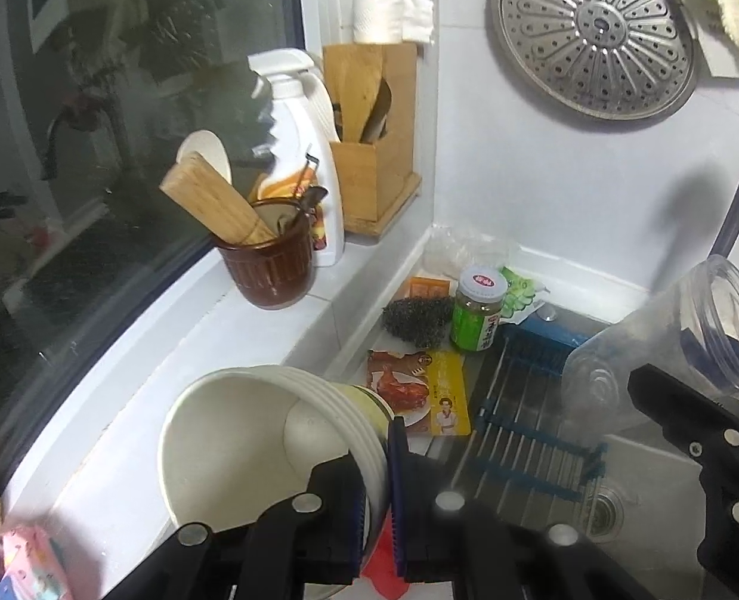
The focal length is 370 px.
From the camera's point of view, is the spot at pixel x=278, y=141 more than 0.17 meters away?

yep

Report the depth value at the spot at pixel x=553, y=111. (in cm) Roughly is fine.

44 centimeters

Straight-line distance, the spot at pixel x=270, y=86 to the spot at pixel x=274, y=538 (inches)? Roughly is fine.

15 inches

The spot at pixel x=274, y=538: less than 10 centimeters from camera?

yep

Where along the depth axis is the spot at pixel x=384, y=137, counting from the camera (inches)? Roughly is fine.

15 inches

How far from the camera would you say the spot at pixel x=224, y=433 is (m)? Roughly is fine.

0.12 meters

